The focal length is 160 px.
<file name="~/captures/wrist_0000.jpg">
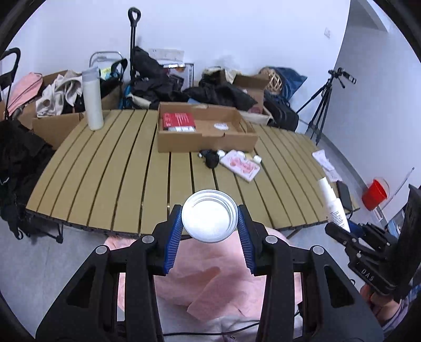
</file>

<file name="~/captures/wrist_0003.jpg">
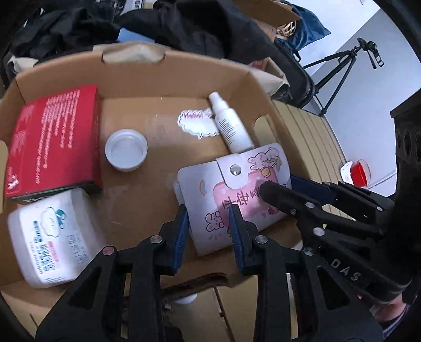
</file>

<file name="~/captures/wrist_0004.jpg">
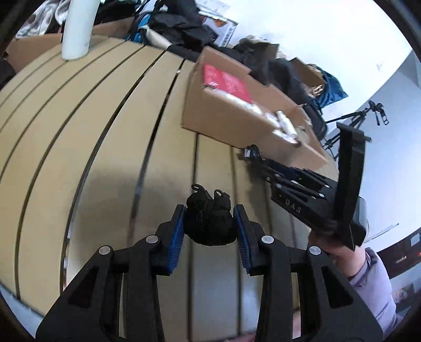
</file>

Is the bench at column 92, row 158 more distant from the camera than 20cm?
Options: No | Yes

No

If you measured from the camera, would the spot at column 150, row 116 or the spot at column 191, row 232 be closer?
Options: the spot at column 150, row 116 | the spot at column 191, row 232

the spot at column 191, row 232

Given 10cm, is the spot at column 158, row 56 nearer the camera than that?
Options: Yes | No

No

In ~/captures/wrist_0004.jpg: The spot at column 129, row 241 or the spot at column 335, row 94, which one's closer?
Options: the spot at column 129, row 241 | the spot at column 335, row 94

the spot at column 129, row 241

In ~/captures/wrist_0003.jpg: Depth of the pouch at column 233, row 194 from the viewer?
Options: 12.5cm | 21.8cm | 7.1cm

12.5cm

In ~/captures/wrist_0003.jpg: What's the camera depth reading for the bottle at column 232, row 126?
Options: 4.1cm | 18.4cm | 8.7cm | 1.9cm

18.4cm

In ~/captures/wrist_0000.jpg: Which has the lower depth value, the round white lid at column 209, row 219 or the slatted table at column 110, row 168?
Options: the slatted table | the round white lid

the round white lid

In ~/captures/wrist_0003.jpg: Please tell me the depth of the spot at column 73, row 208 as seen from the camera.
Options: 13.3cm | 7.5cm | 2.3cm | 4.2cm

7.5cm

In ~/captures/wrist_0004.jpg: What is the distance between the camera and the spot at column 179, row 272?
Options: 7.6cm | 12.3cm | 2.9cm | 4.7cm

12.3cm

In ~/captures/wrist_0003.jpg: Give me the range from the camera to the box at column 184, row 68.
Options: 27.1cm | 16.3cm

16.3cm

